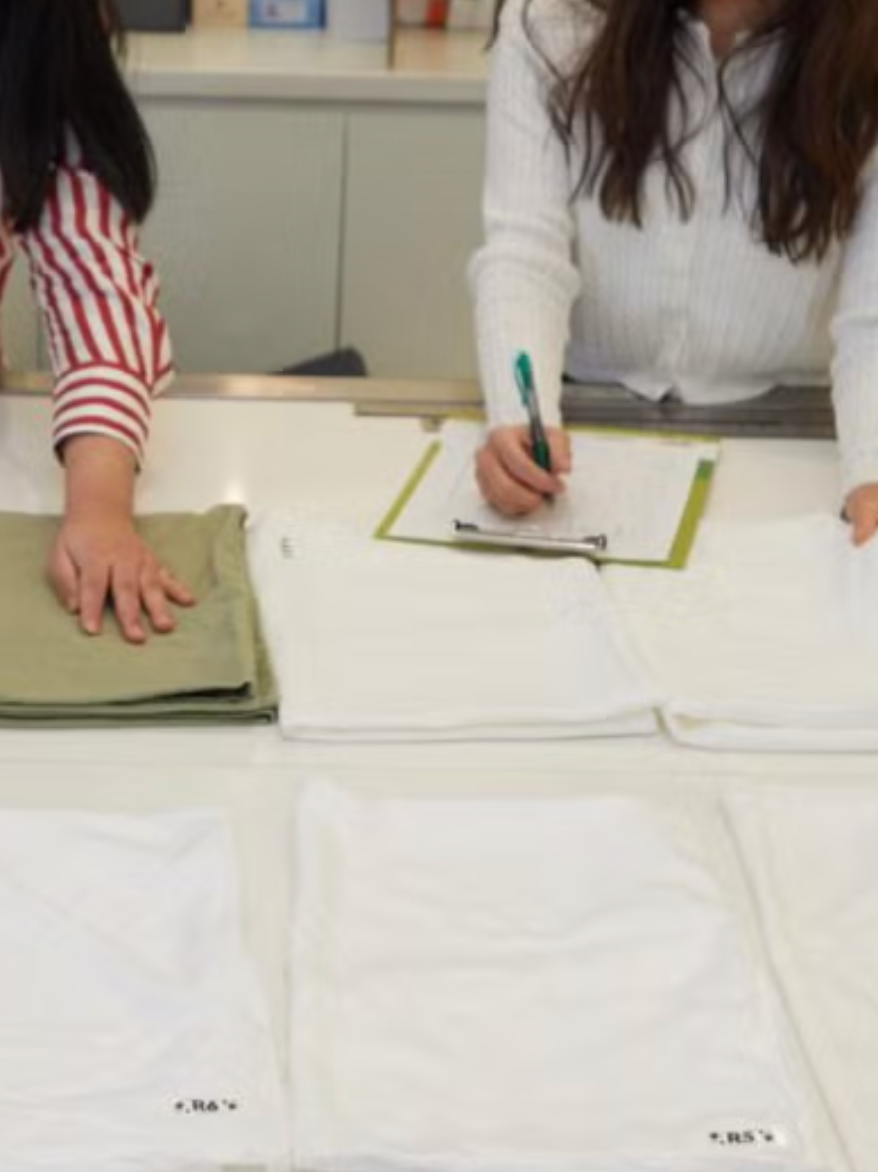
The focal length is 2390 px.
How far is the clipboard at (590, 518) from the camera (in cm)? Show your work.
Opposite edges: (405, 479), (706, 510)
Real span ~ 20.9 cm
Apparent span = sqrt((706 - 405)**2 + (510 - 479)**2) = 303 px
Depth = focal length * real span / apparent span = 2390 * 20.9 / 303 = 164.9 cm
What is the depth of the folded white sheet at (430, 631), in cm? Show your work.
Opposite edges: (263, 631), (625, 633)
Real span ~ 21.9 cm
Apparent span = sqrt((625 - 263)**2 + (633 - 631)**2) = 362 px
Depth = focal length * real span / apparent span = 2390 * 21.9 / 362 = 144.6 cm
